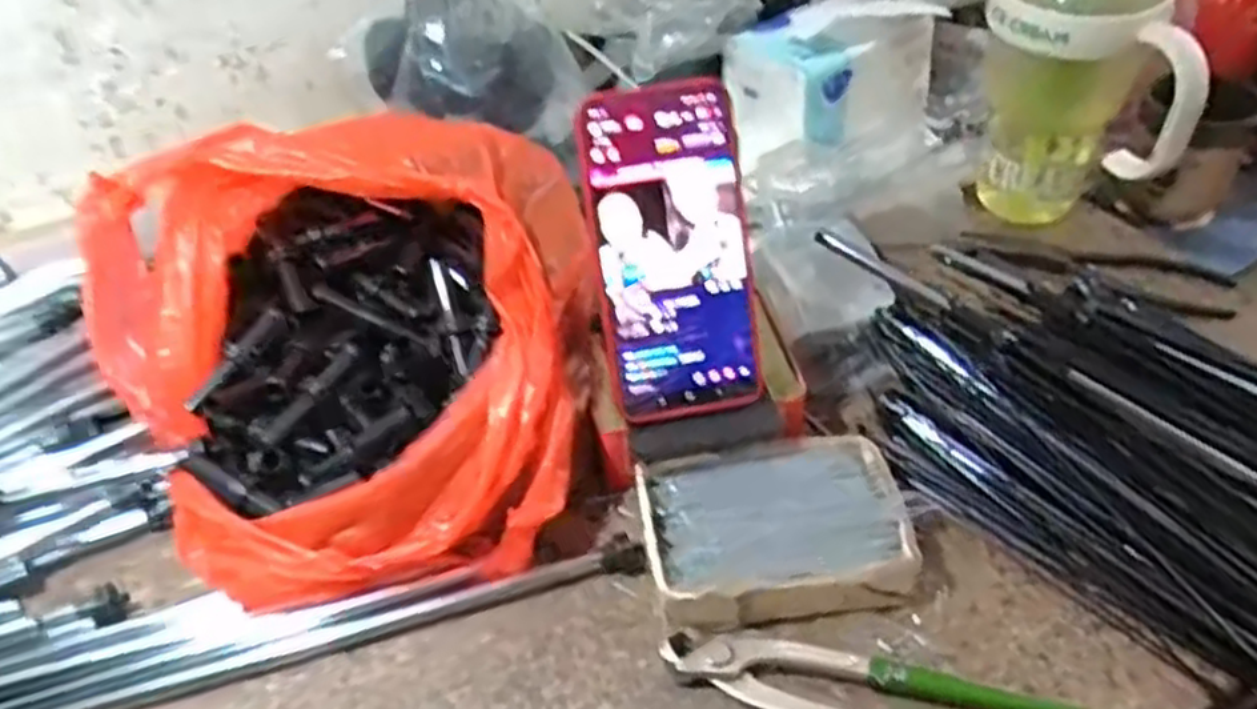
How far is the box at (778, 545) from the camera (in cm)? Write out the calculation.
Edge pixels: (645, 551), (909, 513)
Real size parallel to the image plane ≈ 13.5 cm
Size in the image = √((909 - 645)² + (551 - 513)²) = 267 px
Focal length ≈ 940 px
Distance = focal length × real size / size in the image = 940 × 13.5 / 267 = 47.5 cm
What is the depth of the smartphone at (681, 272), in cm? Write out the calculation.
Edge pixels: (649, 85), (694, 414)
Real size parallel to the image plane ≈ 16.7 cm
Size in the image = √((694 - 649)² + (414 - 85)²) = 332 px
Distance = focal length × real size / size in the image = 940 × 16.7 / 332 = 47.3 cm
